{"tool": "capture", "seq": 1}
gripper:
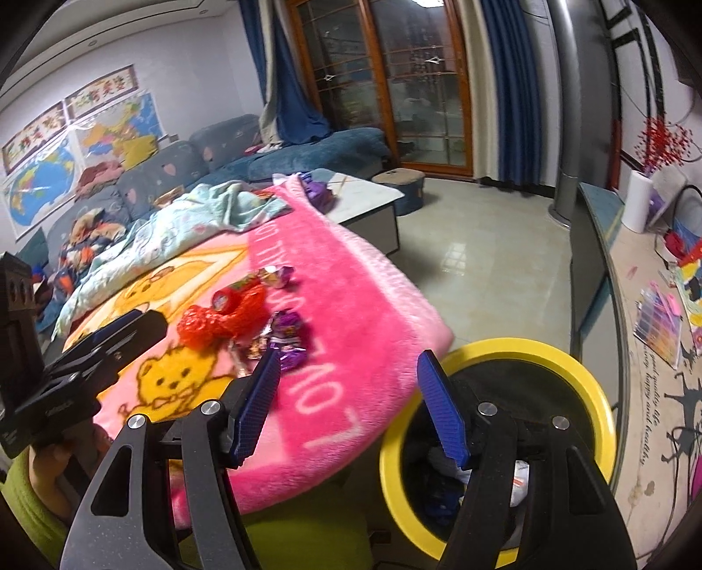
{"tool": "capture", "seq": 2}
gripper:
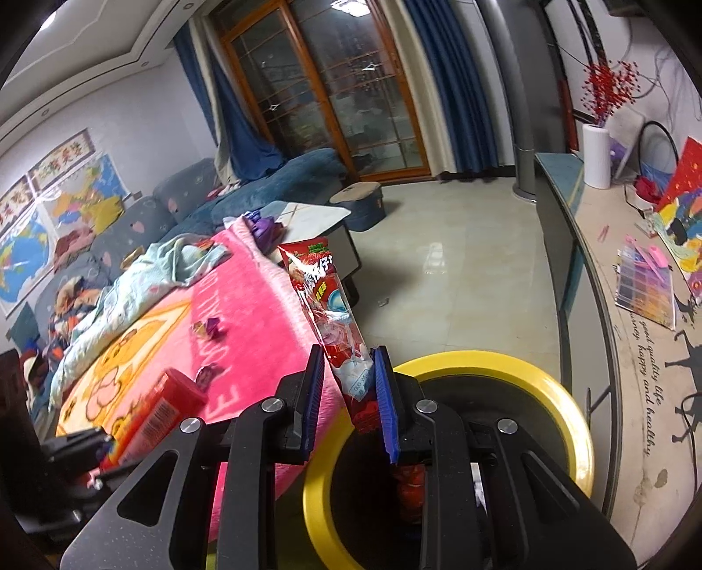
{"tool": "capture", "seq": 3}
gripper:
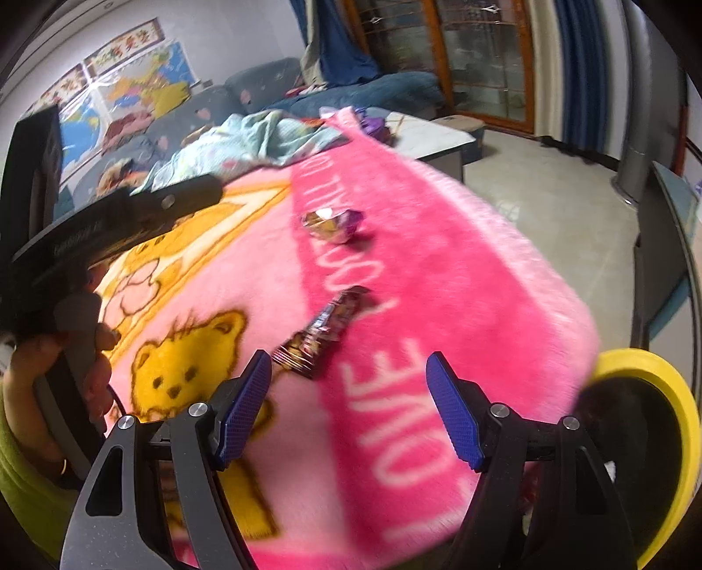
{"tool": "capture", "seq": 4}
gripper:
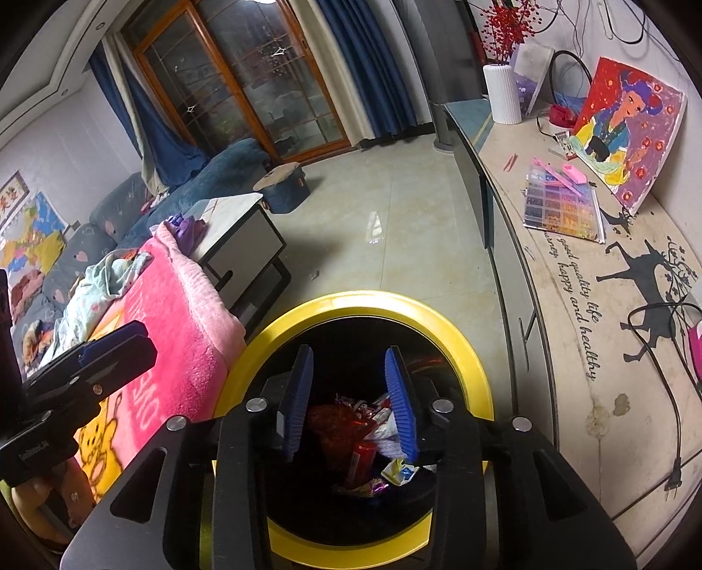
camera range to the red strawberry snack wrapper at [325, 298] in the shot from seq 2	128 mm
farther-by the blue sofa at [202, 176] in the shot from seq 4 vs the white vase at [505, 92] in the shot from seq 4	1110 mm
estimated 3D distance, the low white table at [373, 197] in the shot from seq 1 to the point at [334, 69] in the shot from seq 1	2202 mm
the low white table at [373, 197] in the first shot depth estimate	936 mm
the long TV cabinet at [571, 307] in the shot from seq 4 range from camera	248 mm
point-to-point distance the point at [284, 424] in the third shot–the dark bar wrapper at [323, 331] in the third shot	66 mm
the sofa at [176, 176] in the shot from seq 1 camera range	2095 mm
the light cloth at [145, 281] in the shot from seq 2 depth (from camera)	571 mm
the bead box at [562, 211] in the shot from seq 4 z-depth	314 mm
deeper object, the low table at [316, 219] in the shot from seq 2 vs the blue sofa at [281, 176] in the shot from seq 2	the blue sofa
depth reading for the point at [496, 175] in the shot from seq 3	1229 mm
